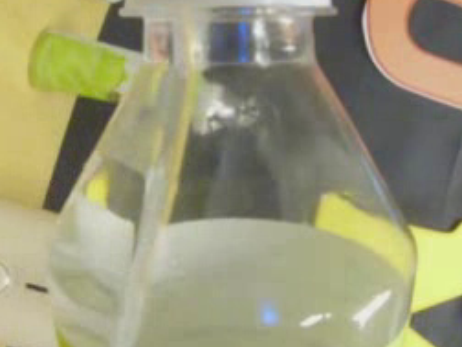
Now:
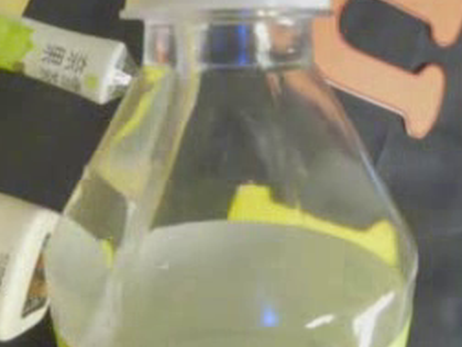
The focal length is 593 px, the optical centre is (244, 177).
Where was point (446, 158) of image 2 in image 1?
out of view
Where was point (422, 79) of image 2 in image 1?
out of view
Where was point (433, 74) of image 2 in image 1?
out of view
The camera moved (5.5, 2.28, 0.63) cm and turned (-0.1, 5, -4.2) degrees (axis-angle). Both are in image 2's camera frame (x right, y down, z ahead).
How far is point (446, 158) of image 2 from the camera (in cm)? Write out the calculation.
Match in image 1: out of view, so can't triangulate
Depth by eye ≈ 88.4 cm
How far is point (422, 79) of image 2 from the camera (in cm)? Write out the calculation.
Match in image 1: out of view, so can't triangulate
Depth by eye ≈ 87.8 cm
